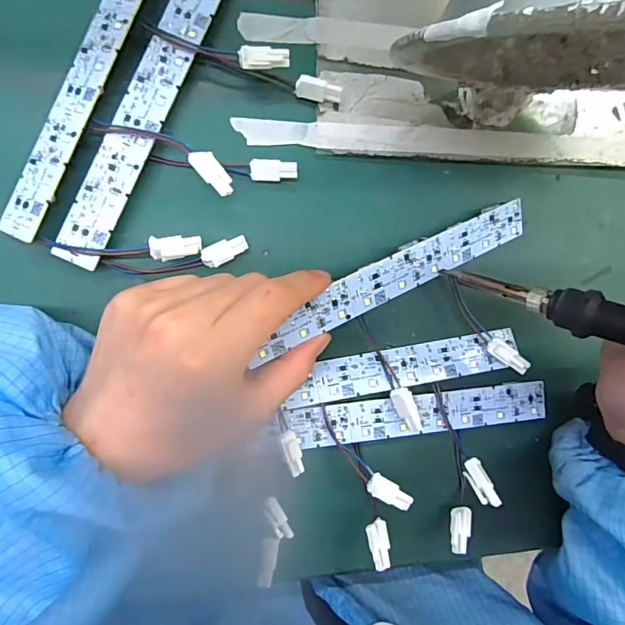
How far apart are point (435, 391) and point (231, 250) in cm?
14.9

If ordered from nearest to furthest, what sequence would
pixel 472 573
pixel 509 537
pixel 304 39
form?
pixel 304 39 → pixel 509 537 → pixel 472 573

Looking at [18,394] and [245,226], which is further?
[245,226]

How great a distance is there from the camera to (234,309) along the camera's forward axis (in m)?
0.20

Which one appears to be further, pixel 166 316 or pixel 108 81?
pixel 108 81

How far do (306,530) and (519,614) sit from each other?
0.16 meters

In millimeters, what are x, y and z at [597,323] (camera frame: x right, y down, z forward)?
(127, 5, 201)

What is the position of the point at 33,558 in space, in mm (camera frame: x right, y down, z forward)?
(-122, 108, 206)

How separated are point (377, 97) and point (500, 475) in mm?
256

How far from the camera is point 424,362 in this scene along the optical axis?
0.28 meters

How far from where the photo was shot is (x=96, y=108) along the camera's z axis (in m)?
0.25

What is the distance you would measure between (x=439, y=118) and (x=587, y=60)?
8.2cm

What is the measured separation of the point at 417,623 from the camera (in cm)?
32.9

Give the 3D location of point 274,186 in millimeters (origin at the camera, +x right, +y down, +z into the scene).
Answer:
(-22, -74, 271)

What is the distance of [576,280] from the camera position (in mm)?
306

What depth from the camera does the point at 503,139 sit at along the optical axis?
0.28 metres

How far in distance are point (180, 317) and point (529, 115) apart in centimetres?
24.9

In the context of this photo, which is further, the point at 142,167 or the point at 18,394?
the point at 142,167

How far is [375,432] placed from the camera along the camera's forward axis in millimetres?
278

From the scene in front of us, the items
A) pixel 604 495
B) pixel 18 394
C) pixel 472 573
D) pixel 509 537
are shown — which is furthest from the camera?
pixel 472 573

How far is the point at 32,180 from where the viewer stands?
24.5cm

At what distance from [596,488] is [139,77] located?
12.77 inches

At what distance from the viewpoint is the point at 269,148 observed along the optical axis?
270 millimetres
